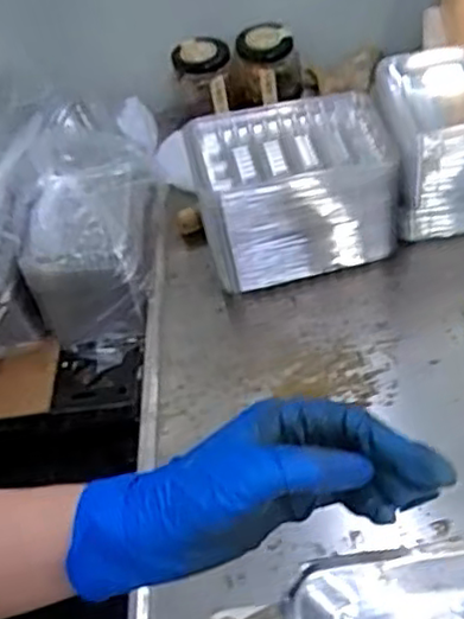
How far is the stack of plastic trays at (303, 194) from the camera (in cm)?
74.2
